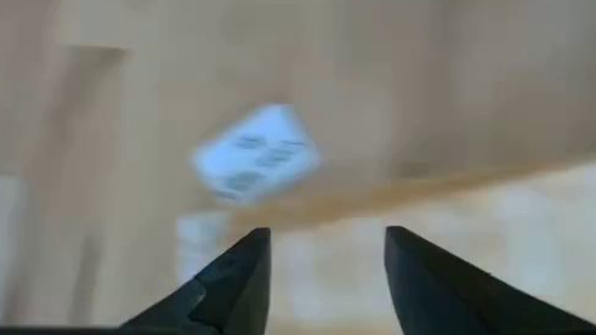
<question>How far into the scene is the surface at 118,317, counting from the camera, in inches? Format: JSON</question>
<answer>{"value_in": 6.9}</answer>
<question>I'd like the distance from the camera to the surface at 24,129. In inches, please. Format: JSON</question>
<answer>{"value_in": 7.8}</answer>
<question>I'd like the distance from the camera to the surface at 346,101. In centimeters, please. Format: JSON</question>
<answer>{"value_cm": 19.2}</answer>
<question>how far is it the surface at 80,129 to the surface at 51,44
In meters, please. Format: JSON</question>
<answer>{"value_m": 0.052}</answer>
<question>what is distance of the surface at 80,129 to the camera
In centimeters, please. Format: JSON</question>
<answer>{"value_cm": 19.7}</answer>
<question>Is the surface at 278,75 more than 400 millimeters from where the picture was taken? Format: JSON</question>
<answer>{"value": false}</answer>
